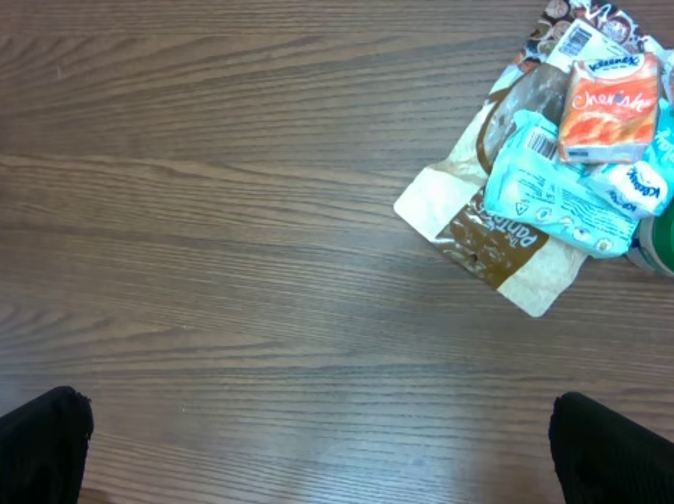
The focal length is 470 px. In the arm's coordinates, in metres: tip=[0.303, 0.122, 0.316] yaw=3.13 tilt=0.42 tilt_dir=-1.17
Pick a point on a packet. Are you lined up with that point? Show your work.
Packet: at (638, 187)
Spot straight below the gripper: (394, 267)
Offset right in the picture ≈ 0.164 m
Offset up in the picture ≈ 0.065 m
Picture right, in the arm's axes = (cos(yaw), sin(yaw)) = (cos(3.13), sin(3.13)) = (-1.000, 0.012)
Picture up, in the arm's axes = (-sin(yaw), cos(yaw)) = (-0.012, -1.000)
Move = offset right * picture right + offset up * picture up = 0.164 * (-1.000, 0.012) + 0.065 * (-0.012, -1.000) = (-0.165, -0.063) m
Target = tip + move = (0.303, 0.122) + (-0.165, -0.063) = (0.138, 0.059) m
Length of the move = sqrt((-0.165)^2 + (-0.063)^2) = 0.177 m
Lined up (within 0.02 m)? 0.177 >= 0.02, so no
